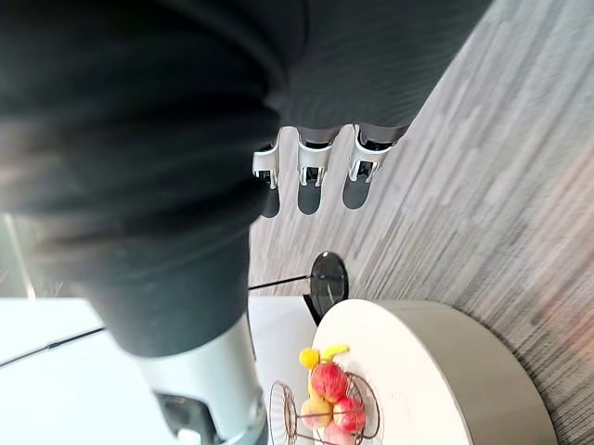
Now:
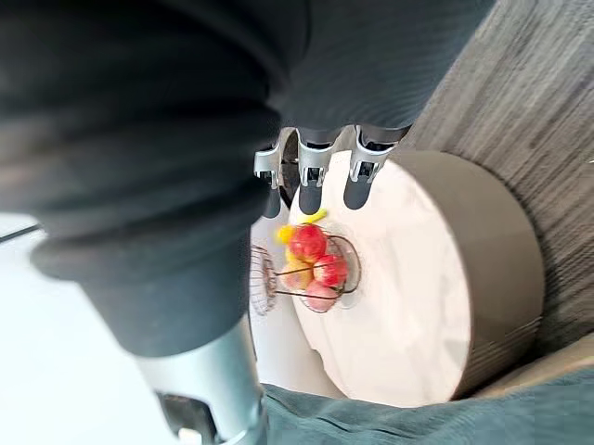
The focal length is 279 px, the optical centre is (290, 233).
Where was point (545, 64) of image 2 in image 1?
[537, 257]
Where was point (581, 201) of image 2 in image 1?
[582, 385]
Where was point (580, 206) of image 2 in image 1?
[582, 389]
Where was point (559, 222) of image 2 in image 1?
[567, 400]
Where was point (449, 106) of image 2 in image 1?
[459, 268]
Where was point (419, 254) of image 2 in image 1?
[432, 422]
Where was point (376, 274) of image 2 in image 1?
[393, 430]
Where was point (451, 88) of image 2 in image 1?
[460, 254]
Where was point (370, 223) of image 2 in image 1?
[388, 376]
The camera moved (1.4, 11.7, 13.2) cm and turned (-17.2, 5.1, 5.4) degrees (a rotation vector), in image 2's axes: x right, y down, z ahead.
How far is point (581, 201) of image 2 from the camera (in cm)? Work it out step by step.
Match in image 1: (582, 385)
Lens distortion: too large to triangulate
Estimated depth ≈ 45.5 cm
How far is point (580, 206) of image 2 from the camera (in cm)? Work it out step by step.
Match in image 1: (582, 389)
Lens distortion: too large to triangulate
Estimated depth ≈ 45.7 cm
